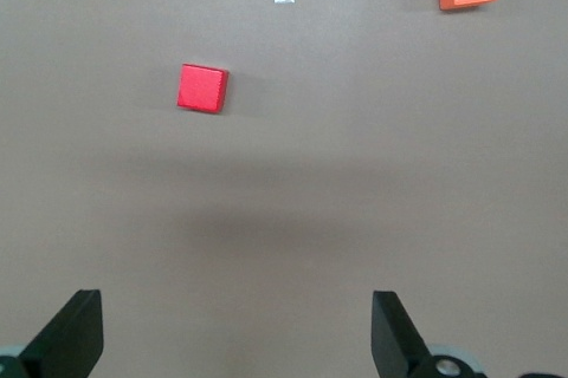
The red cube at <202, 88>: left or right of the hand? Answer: Going by the photo, left.
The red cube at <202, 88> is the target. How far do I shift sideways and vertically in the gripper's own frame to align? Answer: It's 6.4 centimeters to the left and 7.7 centimeters up.
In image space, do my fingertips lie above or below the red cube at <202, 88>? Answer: The fingertips appear below the red cube at <202, 88> in the camera image.
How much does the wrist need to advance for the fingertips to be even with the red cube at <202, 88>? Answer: 36.9 centimeters along the approach axis.
